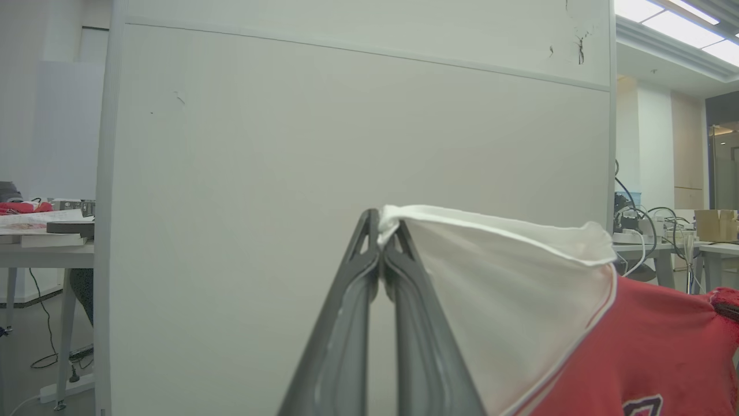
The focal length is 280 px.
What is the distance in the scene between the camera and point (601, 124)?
0.723 meters

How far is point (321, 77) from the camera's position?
599 mm

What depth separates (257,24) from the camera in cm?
57.7

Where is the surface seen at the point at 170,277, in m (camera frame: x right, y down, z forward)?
(-0.394, 0.156, 0.548)

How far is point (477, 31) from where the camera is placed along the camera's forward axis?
2.205 feet

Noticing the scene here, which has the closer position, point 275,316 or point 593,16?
point 275,316

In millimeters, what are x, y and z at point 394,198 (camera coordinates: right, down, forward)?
(57, -1, 627)

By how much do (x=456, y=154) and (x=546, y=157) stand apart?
24.6 centimetres

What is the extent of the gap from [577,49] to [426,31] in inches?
16.75

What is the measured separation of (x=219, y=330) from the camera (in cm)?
56.4

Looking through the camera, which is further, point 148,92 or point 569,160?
point 569,160

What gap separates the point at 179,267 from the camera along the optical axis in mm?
551

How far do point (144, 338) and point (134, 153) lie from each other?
1.204 feet

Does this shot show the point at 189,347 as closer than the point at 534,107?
Yes

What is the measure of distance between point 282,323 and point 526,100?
0.773m

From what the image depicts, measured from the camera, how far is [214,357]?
0.563 metres

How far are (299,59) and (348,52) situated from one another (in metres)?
0.107

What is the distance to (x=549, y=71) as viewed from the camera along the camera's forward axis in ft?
2.326

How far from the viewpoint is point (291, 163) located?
0.588 m

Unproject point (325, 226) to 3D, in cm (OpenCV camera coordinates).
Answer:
(-9.2, 5.9, 60.1)

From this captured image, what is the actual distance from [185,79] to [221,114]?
0.097 metres
